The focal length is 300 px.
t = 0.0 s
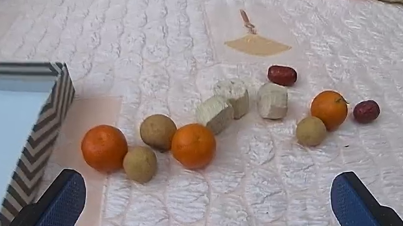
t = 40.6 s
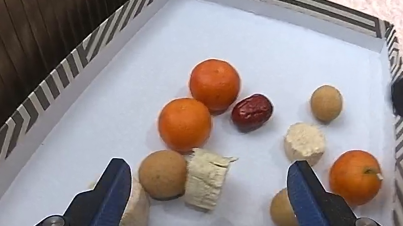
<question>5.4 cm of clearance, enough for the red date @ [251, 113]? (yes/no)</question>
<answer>Yes.</answer>
